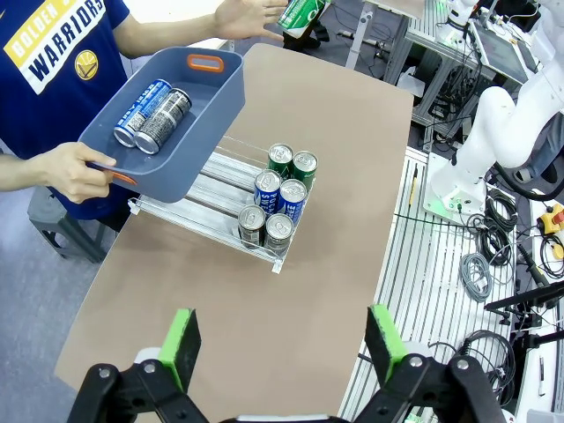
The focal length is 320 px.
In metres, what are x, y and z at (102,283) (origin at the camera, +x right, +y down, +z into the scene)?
(-0.406, 0.155, 0.620)

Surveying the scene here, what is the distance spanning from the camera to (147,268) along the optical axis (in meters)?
0.648

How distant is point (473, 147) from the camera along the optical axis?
2.558ft

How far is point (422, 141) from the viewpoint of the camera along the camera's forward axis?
207.5cm

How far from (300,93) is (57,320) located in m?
1.603

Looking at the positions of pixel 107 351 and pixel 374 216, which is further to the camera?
pixel 374 216

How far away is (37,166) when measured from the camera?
0.405 m

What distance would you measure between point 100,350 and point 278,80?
2.921 feet

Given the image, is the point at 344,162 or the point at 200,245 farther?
the point at 344,162

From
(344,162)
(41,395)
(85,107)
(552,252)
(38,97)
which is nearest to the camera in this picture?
(38,97)

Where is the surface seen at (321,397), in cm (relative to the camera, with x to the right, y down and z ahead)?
(7.6, 37.2, 56.7)

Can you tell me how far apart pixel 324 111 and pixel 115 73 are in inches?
23.10

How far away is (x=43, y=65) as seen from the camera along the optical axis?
406 mm

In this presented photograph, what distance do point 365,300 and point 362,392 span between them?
0.256 m

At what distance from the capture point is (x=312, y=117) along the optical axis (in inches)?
34.75

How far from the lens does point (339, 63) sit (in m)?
2.407

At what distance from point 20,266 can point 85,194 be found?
1.616m

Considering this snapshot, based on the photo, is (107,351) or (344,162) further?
(344,162)

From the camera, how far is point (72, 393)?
1154 mm

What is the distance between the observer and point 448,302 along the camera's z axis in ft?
2.689

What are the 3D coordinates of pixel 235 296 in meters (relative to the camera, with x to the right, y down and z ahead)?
(-0.101, 0.172, 0.645)

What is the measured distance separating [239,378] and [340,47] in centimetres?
269.9

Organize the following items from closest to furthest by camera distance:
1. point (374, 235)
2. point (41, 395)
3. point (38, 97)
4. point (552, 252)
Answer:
point (38, 97), point (374, 235), point (552, 252), point (41, 395)
